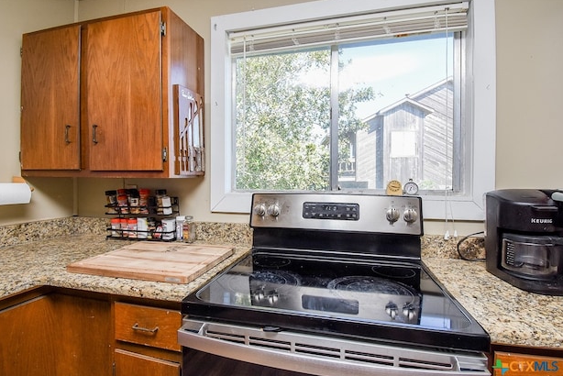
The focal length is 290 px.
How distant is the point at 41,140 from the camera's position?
4.68 ft

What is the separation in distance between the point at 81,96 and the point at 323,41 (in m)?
1.22

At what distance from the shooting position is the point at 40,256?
1.23 m

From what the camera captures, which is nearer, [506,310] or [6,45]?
[506,310]

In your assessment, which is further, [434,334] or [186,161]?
[186,161]

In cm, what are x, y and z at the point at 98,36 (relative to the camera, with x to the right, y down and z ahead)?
(-86, -71, 134)

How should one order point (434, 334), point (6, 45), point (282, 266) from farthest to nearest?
point (6, 45)
point (282, 266)
point (434, 334)

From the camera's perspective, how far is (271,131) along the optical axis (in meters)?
1.59

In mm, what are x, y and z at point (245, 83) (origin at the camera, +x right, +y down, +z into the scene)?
(-205, -586, 1615)

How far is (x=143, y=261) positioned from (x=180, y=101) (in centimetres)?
72

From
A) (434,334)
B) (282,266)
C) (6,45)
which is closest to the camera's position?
(434,334)

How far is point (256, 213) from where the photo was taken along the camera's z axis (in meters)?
1.35

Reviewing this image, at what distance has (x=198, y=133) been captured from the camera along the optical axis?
1.48 meters

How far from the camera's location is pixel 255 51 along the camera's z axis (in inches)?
61.7

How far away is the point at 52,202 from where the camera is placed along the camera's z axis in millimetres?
1648

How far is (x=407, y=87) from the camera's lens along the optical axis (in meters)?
1.43

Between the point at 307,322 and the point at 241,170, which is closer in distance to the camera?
the point at 307,322

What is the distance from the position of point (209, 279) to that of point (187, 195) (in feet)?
2.39

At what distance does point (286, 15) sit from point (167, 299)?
4.54 feet

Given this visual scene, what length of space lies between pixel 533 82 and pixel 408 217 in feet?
2.50

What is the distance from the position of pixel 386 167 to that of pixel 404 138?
163 mm

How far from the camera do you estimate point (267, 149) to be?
1.59 meters

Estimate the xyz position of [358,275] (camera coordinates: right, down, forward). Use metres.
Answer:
(0.29, 0.33, 1.08)
